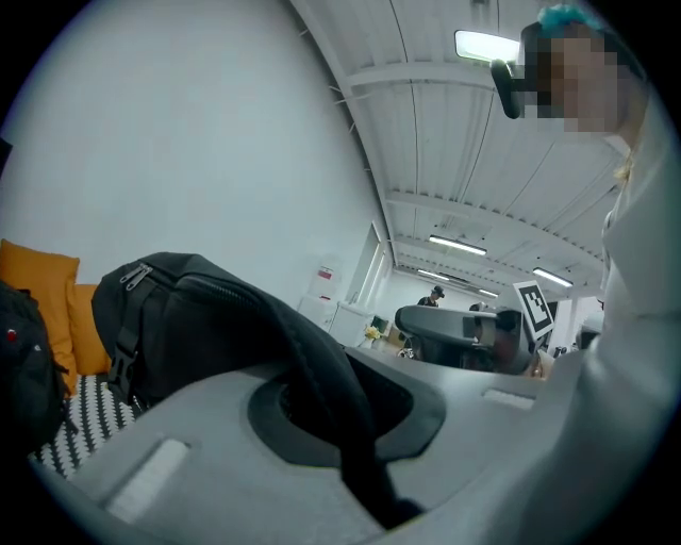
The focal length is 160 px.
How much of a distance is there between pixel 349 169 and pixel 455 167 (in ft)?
4.57

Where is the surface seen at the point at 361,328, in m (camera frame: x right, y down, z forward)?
(0.337, 0.907, 2.428)

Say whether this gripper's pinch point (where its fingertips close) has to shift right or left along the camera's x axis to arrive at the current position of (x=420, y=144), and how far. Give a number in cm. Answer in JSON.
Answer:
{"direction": "right", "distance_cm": 96.6}

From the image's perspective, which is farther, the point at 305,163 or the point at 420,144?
the point at 420,144

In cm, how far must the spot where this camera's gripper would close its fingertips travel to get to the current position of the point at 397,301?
527.9

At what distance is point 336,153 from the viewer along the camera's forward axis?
150.2cm

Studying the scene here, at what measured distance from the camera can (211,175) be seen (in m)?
0.64

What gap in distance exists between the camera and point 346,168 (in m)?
1.74

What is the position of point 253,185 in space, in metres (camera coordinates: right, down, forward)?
(-0.552, -0.547, 0.891)

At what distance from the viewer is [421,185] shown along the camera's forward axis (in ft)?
7.22

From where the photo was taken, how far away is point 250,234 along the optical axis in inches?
38.89

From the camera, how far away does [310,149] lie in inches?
46.42

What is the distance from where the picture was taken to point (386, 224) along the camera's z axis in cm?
386.1

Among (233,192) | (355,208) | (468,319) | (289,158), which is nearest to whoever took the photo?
(468,319)

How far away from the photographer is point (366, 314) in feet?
8.00

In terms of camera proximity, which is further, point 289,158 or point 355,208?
point 355,208

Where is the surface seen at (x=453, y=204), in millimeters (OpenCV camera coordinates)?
(1841, -1065, 2171)

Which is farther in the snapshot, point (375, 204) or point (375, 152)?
point (375, 204)

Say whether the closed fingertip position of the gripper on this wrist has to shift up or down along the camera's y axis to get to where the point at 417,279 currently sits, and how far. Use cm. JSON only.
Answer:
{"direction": "down", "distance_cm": 22.9}

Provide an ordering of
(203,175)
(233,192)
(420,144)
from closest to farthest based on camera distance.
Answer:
1. (203,175)
2. (233,192)
3. (420,144)

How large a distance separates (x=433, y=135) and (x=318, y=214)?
1596 millimetres

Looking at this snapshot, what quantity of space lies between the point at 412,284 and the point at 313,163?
4.70m

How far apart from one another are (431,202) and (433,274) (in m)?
3.00

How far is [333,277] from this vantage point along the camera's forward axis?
1602mm

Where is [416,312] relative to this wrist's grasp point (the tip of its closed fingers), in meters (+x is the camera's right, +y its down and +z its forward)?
(0.067, -0.012, 0.036)

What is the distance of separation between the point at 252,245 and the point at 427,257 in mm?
4883

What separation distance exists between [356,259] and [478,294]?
484.1 centimetres
